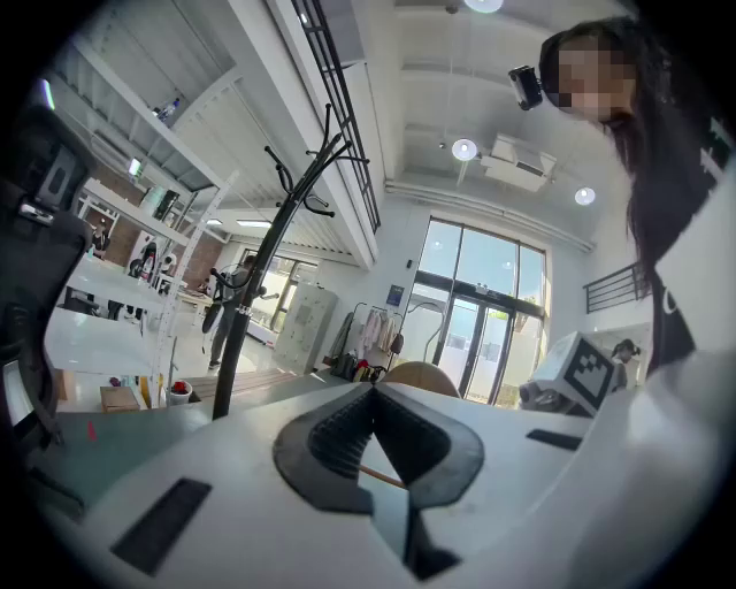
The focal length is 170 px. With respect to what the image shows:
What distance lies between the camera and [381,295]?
3.884 m

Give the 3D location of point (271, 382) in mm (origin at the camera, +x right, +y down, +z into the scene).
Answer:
(-1380, 1213, 2092)

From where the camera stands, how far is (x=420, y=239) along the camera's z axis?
13.393 ft

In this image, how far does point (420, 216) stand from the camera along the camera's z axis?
422.1 centimetres

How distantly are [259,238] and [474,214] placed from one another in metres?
6.227

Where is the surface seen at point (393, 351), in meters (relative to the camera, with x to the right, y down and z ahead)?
(0.460, 1.118, 3.378)

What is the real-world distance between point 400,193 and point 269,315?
495.7 cm

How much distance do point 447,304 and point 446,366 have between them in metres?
1.426

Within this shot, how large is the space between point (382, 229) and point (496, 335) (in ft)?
12.551

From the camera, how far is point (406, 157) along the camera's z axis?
3908 millimetres

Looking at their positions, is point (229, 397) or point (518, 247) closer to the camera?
point (229, 397)

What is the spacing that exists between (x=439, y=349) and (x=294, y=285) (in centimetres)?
408.8

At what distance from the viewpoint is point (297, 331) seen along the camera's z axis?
11.490ft

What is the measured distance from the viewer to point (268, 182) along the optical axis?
2282mm

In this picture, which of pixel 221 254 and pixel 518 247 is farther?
pixel 221 254

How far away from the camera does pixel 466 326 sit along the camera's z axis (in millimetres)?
3731

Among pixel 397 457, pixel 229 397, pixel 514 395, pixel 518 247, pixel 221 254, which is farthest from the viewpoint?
pixel 221 254

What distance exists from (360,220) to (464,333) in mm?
3297

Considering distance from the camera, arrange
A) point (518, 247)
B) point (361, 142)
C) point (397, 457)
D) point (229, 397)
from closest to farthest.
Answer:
point (397, 457)
point (229, 397)
point (361, 142)
point (518, 247)

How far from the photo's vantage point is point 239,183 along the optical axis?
238.3 cm

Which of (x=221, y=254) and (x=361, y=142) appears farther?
(x=221, y=254)

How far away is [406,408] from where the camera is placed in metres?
0.076

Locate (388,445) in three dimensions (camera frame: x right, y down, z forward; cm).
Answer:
(1.0, 8.9, 8.4)
